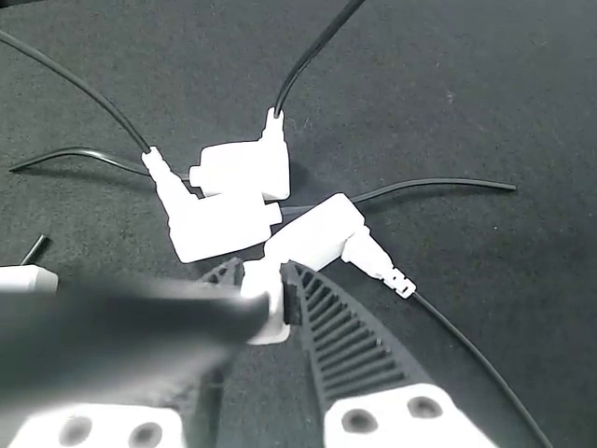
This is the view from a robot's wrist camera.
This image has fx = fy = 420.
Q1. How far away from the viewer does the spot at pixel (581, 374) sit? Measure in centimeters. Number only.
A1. 18.6

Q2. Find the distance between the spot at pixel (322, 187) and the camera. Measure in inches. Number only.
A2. 9.5

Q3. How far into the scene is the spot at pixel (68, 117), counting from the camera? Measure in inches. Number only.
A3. 11.2

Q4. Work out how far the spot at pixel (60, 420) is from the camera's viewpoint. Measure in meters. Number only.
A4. 0.072

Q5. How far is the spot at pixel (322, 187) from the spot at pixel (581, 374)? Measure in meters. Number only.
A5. 0.151

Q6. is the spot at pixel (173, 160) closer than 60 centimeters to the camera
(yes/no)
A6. Yes.

